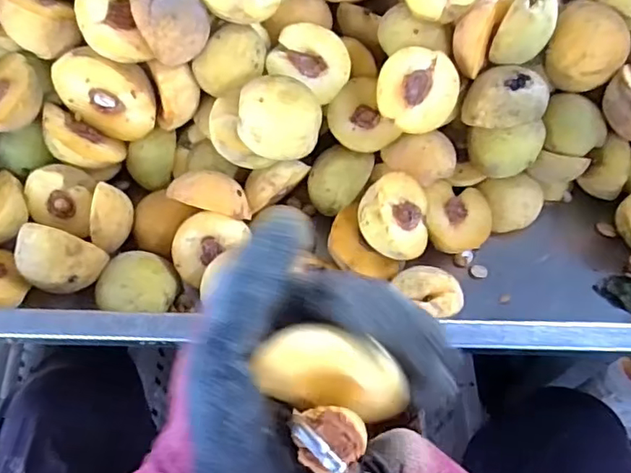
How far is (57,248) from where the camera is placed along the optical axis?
422mm

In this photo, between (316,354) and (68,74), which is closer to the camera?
(316,354)

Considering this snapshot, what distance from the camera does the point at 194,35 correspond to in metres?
0.42

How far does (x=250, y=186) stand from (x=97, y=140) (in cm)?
13.9

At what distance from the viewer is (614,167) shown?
472 millimetres

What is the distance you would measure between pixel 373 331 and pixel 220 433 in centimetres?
7.4

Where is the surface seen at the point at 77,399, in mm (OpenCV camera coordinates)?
(-186, 129, 444)

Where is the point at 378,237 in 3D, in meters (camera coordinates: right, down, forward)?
(0.048, 0.001, 0.418)

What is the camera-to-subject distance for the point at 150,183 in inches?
19.57

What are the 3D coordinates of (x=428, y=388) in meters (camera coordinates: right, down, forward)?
(0.048, 0.065, 0.233)

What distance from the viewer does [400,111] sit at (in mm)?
435

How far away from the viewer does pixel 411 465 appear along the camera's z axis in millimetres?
260

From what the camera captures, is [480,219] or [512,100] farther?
[480,219]

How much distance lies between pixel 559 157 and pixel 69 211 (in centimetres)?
41.2

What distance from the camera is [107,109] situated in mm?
469

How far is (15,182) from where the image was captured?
1.582ft

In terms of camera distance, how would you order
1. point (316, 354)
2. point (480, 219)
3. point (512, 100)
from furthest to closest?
point (480, 219)
point (512, 100)
point (316, 354)

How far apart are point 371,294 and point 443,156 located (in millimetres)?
267

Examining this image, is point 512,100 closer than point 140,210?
Yes

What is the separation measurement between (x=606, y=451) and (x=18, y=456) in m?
0.47

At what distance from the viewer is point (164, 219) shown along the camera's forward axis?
47.3 centimetres

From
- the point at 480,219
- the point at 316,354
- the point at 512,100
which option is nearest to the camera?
the point at 316,354

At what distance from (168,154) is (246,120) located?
0.10m
